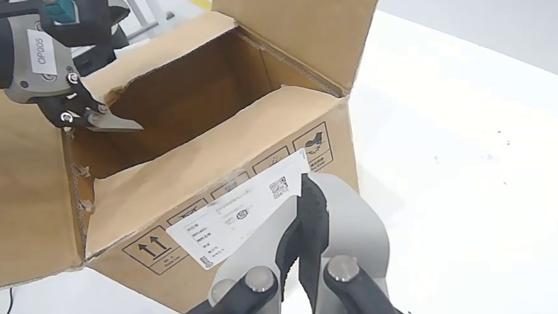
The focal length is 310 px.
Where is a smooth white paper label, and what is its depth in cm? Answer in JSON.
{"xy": [41, 48], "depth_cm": 24.0}
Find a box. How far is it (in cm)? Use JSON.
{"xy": [16, 198], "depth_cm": 22.7}
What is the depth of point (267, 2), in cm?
30.1
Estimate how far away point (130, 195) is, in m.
0.26
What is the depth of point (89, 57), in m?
1.84
